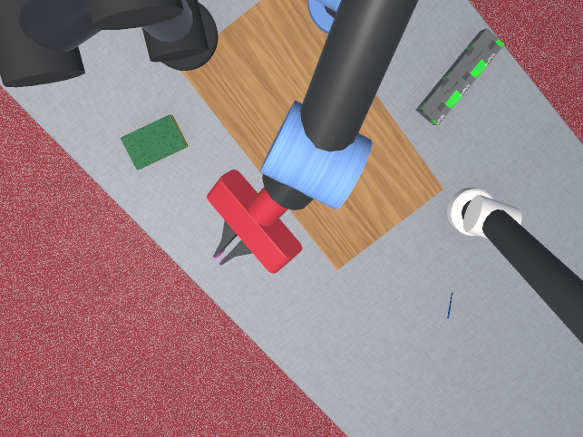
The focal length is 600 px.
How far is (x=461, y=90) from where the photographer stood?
3.897 ft

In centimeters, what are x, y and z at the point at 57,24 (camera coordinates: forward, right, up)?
(71.0, -27.1, 22.4)

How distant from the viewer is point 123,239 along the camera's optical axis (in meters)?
2.188

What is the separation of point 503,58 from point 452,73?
5.05 inches

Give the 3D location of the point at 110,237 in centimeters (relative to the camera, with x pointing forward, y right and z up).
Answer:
(218.4, -64.9, -6.7)

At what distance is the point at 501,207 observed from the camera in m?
1.115

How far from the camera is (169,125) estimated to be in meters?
1.178

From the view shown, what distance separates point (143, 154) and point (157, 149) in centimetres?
2.8

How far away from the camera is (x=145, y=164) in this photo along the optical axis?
46.76 inches

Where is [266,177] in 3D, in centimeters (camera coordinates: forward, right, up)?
(76.7, -3.2, 5.2)

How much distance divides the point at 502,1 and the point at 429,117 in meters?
1.186

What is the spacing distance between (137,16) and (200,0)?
1.783 ft

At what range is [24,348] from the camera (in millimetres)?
2232

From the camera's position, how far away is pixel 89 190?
215.5cm

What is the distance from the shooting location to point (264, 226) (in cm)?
83.4

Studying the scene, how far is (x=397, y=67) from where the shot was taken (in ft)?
3.985
